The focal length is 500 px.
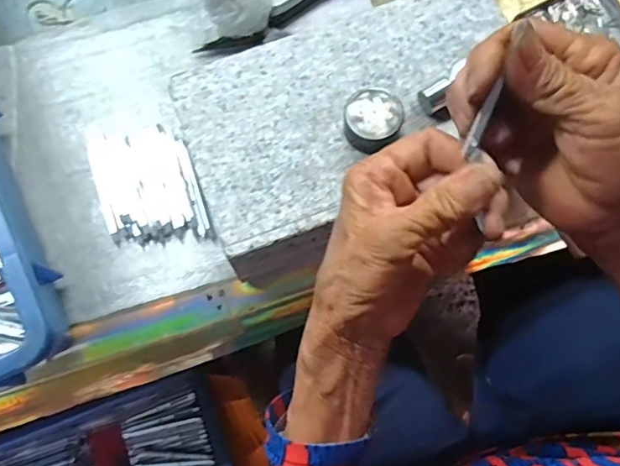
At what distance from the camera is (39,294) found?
1.098 ft

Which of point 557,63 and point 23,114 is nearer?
point 557,63

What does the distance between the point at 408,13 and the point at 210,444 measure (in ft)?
1.591

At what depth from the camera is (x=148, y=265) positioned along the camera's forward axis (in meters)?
0.406

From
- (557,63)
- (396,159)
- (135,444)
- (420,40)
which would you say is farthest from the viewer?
(135,444)

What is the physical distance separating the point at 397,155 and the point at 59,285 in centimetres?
29.5

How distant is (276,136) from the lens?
1.158ft

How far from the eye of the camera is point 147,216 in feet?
1.363

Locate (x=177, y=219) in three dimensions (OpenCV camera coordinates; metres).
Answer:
(-0.107, -0.009, 0.416)

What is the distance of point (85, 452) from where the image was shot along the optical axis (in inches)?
23.78

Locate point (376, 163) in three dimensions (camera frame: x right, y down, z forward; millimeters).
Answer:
(32, -33, 245)

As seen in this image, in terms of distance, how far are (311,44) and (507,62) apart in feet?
0.631

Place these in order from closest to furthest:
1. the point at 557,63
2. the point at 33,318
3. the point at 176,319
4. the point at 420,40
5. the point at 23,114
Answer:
the point at 557,63, the point at 33,318, the point at 420,40, the point at 176,319, the point at 23,114

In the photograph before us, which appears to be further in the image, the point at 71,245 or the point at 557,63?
the point at 71,245

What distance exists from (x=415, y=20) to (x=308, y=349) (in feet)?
0.856

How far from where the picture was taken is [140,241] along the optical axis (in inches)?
16.26

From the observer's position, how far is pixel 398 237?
21.8 centimetres

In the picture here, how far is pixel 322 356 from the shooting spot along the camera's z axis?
243 mm

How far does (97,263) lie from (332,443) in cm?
25.6

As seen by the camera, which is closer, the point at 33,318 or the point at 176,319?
the point at 33,318

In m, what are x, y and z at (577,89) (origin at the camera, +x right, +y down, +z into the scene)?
(0.112, -0.059, 0.213)

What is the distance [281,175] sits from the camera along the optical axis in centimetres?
34.4

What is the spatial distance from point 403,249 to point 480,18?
0.791ft
